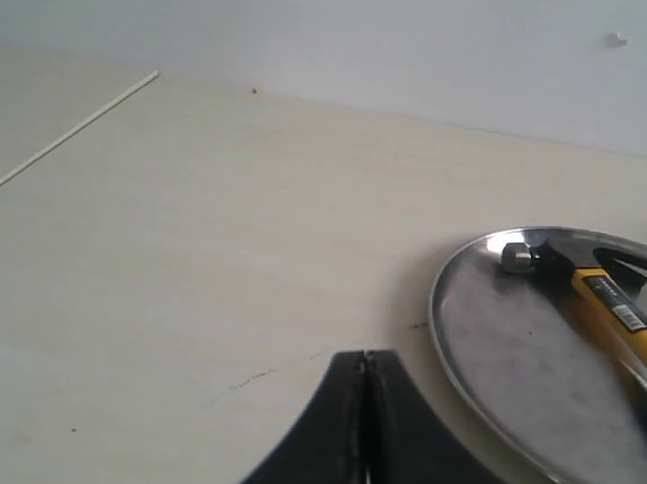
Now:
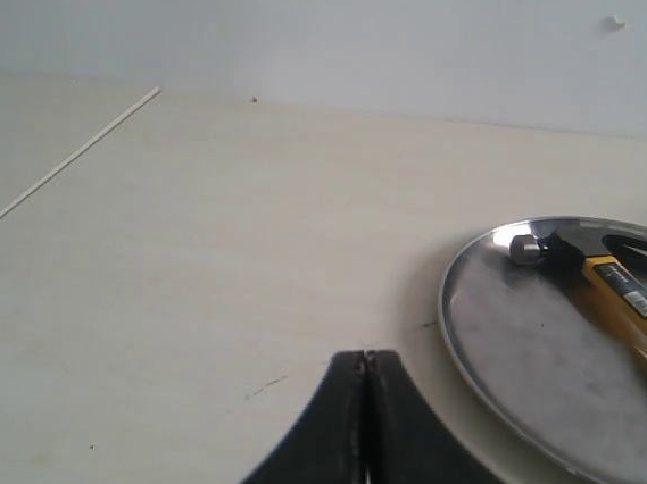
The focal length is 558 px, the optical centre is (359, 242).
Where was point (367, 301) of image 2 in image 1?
[358, 299]
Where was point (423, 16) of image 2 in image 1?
[428, 19]
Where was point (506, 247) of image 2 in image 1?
[498, 253]
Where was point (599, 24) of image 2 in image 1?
[602, 39]
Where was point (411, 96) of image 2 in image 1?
[410, 97]
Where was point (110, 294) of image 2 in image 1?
[99, 278]
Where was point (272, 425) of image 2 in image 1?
[257, 418]
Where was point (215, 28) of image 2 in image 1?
[218, 17]
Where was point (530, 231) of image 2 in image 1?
[523, 239]
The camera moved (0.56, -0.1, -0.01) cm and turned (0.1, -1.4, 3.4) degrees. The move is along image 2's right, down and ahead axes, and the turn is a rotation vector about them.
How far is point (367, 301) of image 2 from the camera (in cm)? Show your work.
Match in image 1: (358, 299)
Lens distortion: small
With the camera's turn undone = (358, 299) rotated by (-0.1, 1.4, -3.4) degrees = (375, 300)
Parallax in x = 375 − 367 = 8 px, too small to triangulate
Estimated depth ≈ 39.8 cm
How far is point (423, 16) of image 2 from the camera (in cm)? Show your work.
Match in image 1: (428, 19)
Lens distortion: small
With the camera's turn undone = (428, 19) rotated by (-0.1, 1.4, -3.4) degrees = (428, 15)
Parallax in x = 428 − 423 = 5 px, too small to triangulate
Estimated depth ≈ 60.4 cm
